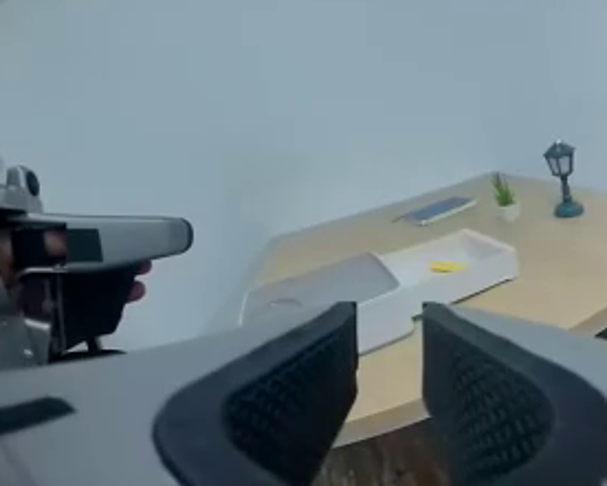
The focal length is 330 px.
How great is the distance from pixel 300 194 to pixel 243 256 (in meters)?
0.35

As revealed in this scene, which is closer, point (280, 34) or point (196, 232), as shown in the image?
point (280, 34)

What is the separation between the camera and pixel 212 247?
1412mm

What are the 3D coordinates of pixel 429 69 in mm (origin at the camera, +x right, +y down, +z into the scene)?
(514, -713, 1176)

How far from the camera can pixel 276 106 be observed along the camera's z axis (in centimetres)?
124.9

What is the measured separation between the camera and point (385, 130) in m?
1.25

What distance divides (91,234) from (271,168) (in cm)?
115.5

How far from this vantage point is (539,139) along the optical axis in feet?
4.05

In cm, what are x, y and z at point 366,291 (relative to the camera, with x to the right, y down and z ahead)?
(10.0, 8.2, 55.5)

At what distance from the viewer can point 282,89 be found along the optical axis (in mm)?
1230

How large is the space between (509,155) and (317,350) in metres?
1.53

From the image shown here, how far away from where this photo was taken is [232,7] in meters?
1.16

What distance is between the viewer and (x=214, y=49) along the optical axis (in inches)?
47.44

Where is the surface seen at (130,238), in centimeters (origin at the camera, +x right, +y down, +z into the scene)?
(-10.9, 0.1, 21.1)

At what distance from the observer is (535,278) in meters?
0.52

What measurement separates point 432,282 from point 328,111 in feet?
3.04

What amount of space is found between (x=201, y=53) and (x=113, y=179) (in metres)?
0.64

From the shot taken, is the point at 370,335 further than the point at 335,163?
No

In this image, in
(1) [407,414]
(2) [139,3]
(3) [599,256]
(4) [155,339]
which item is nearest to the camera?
(1) [407,414]

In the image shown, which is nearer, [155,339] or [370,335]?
[370,335]

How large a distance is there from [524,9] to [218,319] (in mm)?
2016

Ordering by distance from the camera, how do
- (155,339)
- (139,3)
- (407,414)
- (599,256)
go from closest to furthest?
1. (407,414)
2. (599,256)
3. (139,3)
4. (155,339)

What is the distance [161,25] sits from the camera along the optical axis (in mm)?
1191
